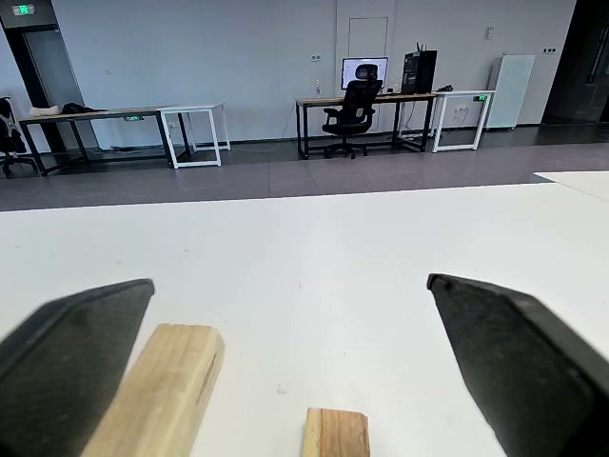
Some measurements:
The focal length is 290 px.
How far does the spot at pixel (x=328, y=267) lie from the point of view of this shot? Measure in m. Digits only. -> 0.255
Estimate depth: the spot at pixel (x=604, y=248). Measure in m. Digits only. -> 0.268
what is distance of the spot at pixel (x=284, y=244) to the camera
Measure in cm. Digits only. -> 29.4
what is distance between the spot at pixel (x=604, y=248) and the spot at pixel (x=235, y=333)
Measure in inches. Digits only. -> 13.5
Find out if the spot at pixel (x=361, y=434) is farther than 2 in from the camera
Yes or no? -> Yes.
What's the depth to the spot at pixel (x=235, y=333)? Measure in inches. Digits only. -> 7.7
